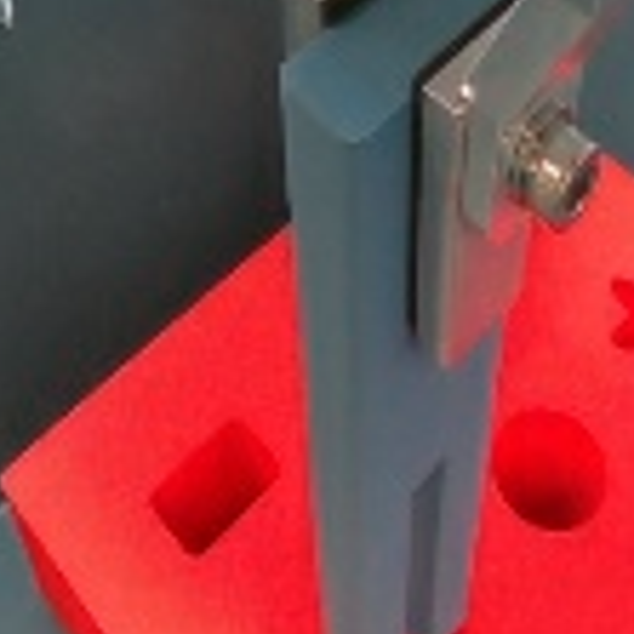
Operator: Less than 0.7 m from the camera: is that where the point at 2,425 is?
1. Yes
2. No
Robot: 1
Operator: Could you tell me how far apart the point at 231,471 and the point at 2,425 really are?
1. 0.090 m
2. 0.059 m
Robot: 1
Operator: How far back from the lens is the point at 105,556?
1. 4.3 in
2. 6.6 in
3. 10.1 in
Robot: 3
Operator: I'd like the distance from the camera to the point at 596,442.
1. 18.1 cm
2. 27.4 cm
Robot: 2
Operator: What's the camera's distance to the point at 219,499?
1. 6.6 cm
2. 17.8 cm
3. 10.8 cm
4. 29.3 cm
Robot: 4
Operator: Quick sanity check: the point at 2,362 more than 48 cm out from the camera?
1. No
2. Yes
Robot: 1
